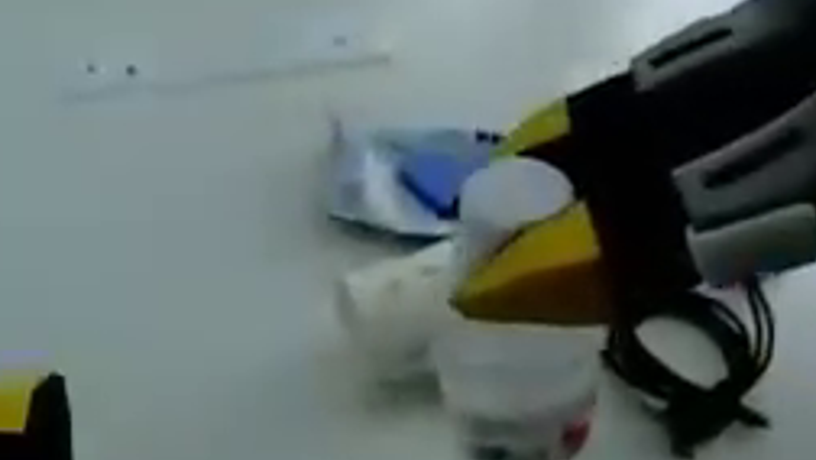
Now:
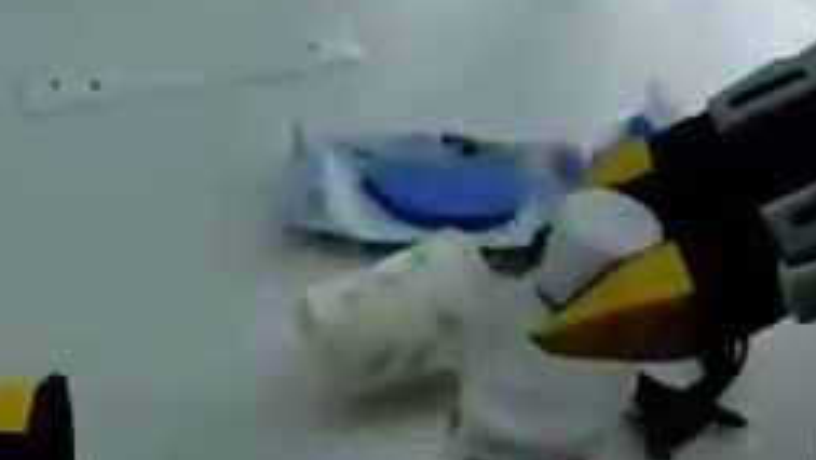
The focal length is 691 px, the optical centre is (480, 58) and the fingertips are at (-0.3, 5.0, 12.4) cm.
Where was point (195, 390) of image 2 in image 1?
[228, 377]
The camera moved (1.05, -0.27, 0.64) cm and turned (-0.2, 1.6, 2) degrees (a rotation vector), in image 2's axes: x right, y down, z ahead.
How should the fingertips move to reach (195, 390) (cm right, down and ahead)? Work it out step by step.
Same point in image 1: (228, 377)
Lens distortion: too large to triangulate
Depth ≈ 29.5 cm
Right of the camera ≈ -14.2 cm
Down from the camera ≈ 16.6 cm
From the fingertips = (right, down, depth) − fingertips = (-14.2, 16.6, 29.5) − (-0.3, 5.0, 12.4) = (-13.9, 11.6, 17.1) cm
Would closing now pinch that exact spot? no
